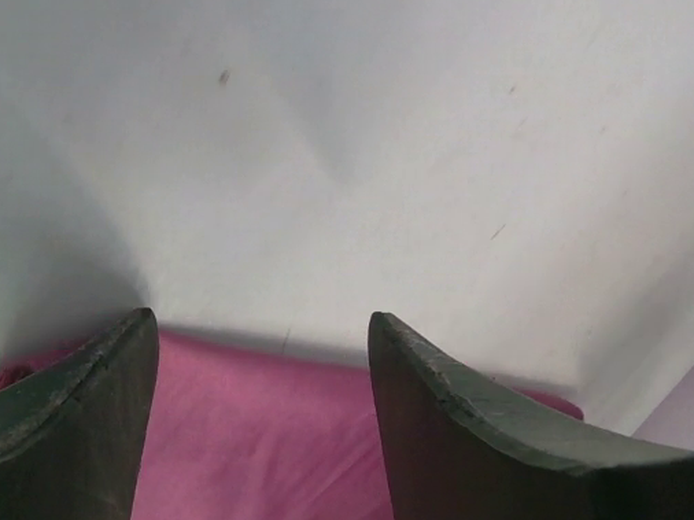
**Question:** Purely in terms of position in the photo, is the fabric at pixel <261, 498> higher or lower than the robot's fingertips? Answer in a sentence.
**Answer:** The fabric at pixel <261, 498> is lower in the photo.

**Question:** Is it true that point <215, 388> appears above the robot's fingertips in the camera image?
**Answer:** No.

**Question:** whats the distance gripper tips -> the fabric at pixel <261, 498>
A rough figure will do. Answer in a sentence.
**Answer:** The fabric at pixel <261, 498> sits 0.13 metres from the gripper's fingertips.

